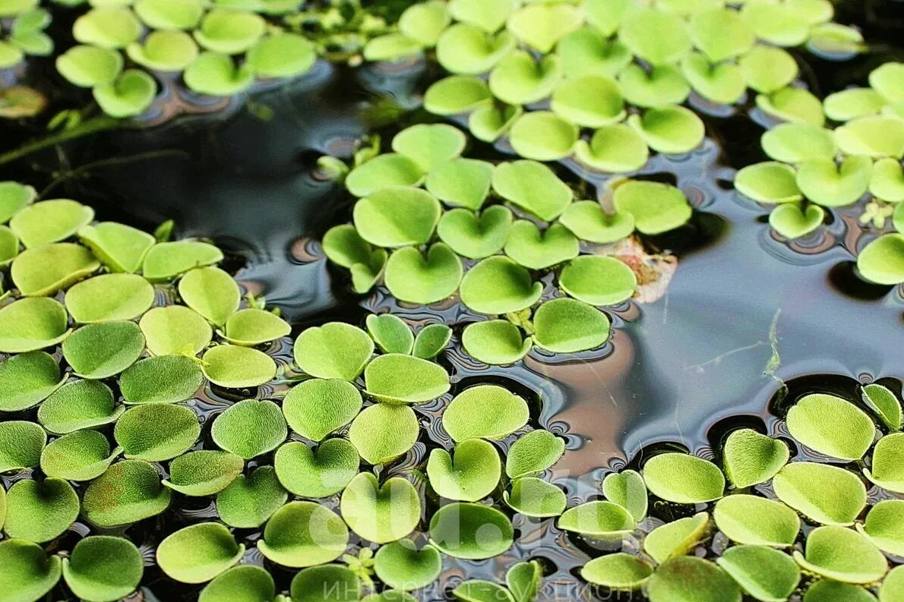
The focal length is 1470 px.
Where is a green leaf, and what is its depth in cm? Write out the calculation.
Position in the image: (821, 492)
Opposite edges: (774, 477), (865, 505)
Apparent span = sqrt((865 - 774)**2 + (505 - 477)**2) = 95 px
Actual span ~ 1.4 cm
Distance from the camera = focal length * actual span / apparent span = 1470 * 1.4 / 95 = 21.7 cm
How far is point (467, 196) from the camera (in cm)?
25.3
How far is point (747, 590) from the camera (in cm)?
20.5
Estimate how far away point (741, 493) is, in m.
0.219
